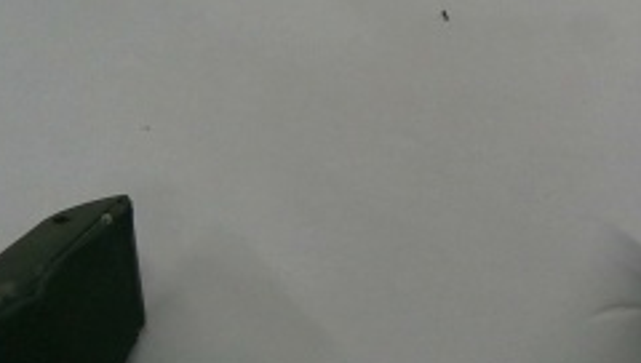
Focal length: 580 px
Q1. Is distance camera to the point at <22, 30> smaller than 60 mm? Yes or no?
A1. no

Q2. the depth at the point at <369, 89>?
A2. That's 118 mm.

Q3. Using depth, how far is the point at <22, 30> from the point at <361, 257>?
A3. Approximately 91 mm.

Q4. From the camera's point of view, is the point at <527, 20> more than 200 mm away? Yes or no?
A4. no

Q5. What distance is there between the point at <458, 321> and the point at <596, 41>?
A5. roughly 69 mm

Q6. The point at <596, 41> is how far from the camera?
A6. Looks like 120 mm.

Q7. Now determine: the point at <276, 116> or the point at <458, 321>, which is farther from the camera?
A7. Farther: the point at <276, 116>

